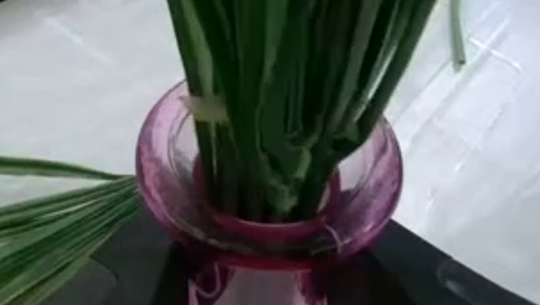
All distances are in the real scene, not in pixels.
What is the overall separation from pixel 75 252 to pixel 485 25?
0.973ft

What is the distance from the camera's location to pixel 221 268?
0.080 m

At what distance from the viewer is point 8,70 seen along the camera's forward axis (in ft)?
0.916

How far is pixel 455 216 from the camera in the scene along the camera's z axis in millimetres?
277

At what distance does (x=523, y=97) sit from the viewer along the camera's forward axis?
0.343 meters

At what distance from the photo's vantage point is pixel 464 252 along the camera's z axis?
264 mm

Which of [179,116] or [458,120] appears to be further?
[458,120]

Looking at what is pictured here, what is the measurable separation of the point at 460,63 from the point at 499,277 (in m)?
0.141

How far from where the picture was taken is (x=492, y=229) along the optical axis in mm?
276

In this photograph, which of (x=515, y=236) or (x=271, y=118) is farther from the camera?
(x=515, y=236)

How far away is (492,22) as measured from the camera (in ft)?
1.272

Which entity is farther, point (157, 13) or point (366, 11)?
point (157, 13)

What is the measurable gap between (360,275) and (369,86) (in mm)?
26

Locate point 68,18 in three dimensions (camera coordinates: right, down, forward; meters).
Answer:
(-0.114, -0.076, 0.312)

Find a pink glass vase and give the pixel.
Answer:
(255, 257)

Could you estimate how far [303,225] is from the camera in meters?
0.080

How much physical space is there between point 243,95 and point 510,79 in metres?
0.316

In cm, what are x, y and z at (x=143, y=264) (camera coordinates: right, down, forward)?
(-1.6, 1.4, 7.4)
